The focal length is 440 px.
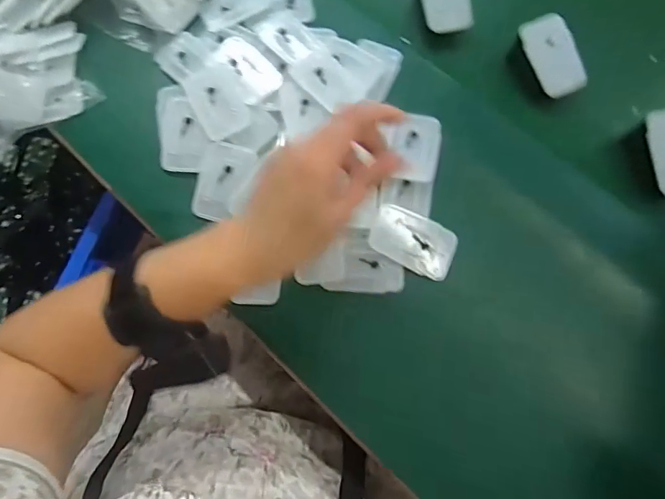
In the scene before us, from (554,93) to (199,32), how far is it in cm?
33.8

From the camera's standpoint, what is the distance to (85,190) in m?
0.494

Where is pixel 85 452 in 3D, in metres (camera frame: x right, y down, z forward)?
(-0.243, 0.196, 0.426)

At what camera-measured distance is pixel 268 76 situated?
0.381 metres

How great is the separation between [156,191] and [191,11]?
0.204 m

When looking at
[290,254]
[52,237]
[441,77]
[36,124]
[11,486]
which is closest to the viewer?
[11,486]

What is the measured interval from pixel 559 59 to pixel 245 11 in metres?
0.294

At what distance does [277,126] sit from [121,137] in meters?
0.203

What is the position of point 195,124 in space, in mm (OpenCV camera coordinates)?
(-125, -115, 377)

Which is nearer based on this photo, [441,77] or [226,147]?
[226,147]

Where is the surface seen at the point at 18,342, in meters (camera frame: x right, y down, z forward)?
(-0.204, 0.060, 0.271)

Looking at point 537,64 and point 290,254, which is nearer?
point 290,254

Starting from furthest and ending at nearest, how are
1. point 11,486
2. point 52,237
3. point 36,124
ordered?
point 52,237 > point 36,124 > point 11,486

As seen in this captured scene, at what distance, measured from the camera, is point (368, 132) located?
0.263 meters

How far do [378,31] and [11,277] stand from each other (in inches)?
19.73

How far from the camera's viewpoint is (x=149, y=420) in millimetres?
428

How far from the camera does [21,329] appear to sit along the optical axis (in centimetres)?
27.4

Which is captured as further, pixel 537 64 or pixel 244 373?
pixel 244 373

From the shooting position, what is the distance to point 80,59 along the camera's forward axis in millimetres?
401

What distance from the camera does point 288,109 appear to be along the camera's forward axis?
37.6 centimetres

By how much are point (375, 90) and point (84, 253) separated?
0.359 metres

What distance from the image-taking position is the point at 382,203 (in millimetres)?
384

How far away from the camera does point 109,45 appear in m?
0.416
